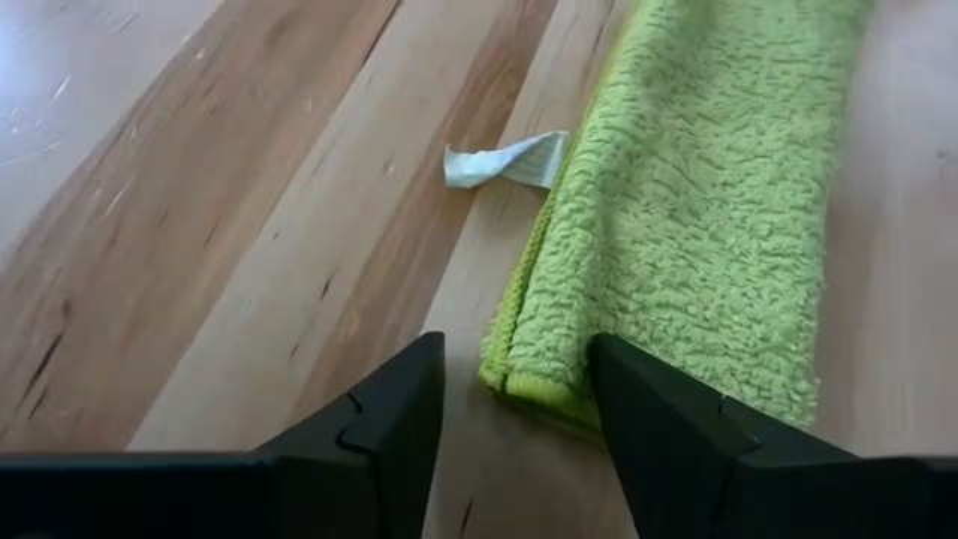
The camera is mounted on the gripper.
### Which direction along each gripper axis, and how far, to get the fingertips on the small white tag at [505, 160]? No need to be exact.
left 0 cm, up 4 cm and forward 4 cm

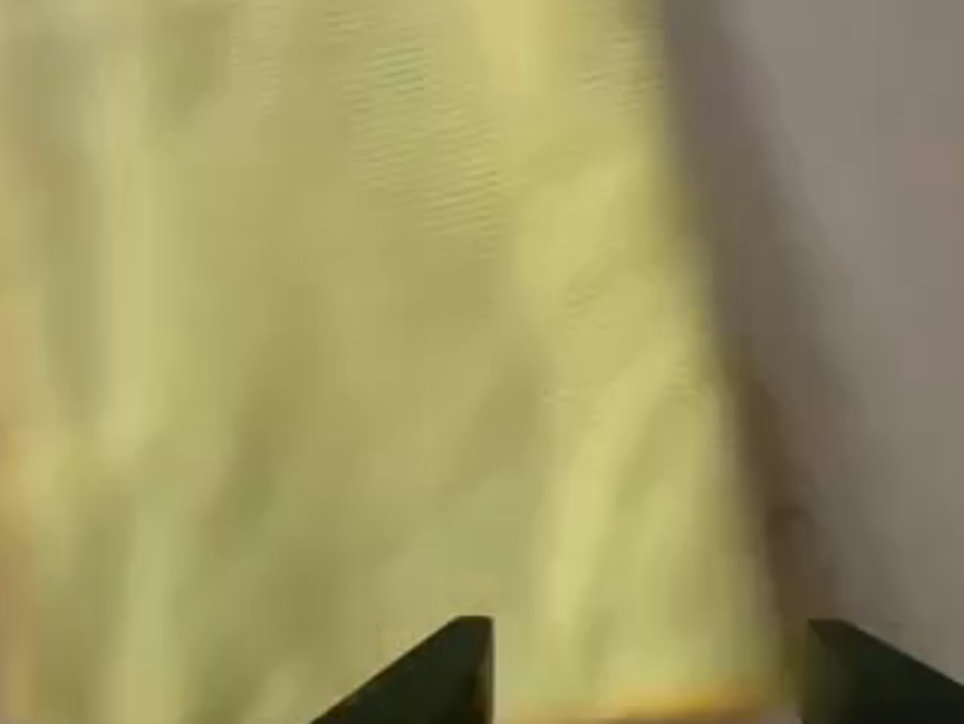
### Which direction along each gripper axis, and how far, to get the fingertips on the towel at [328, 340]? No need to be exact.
left 6 cm, up 2 cm and forward 9 cm

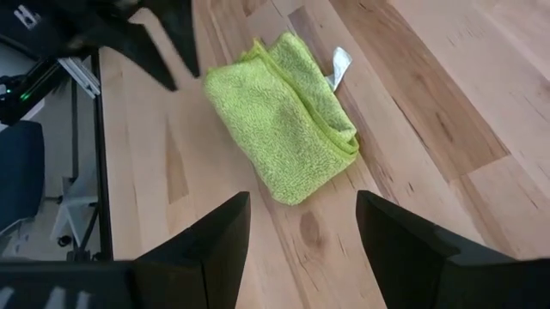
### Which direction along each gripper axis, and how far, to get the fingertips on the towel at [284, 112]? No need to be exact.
left 1 cm, up 1 cm and forward 13 cm

